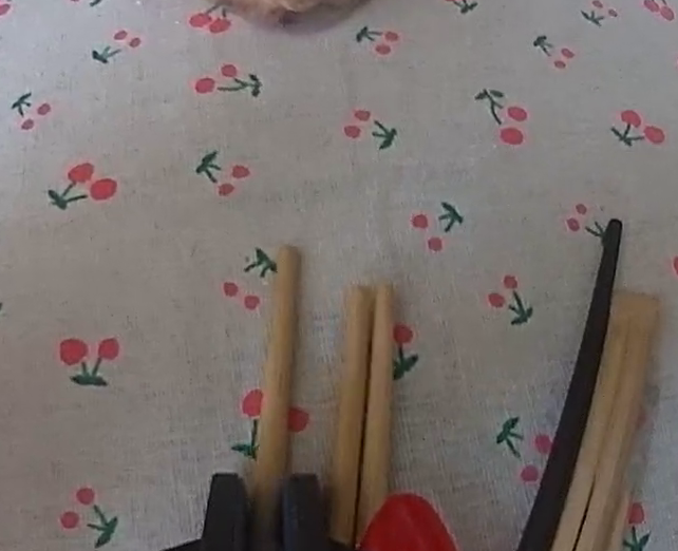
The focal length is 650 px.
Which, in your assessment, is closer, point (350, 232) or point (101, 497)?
point (101, 497)

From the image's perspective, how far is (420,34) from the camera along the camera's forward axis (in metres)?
0.178

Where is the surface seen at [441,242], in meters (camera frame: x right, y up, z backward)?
(0.024, 0.008, -0.149)

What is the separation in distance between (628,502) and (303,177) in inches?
4.11

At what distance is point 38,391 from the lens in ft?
0.421

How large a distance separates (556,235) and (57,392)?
0.396 ft

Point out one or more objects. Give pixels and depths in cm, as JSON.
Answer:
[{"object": "black chopstick", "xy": [583, 369], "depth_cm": 13.5}, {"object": "red spoon", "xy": [417, 549], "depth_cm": 11.6}]

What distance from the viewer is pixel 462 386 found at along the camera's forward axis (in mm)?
135

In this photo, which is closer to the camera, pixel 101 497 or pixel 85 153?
pixel 101 497

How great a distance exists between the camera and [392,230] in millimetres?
150

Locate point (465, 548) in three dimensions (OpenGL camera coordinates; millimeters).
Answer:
(26, -54, -120)

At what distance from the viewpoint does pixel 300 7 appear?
16.8cm

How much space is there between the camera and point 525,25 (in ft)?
0.599

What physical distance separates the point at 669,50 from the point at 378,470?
164 millimetres

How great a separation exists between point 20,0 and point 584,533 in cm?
21.6

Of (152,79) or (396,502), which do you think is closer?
(396,502)

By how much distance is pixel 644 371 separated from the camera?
0.439 feet

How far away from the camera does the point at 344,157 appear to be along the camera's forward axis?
0.157 m
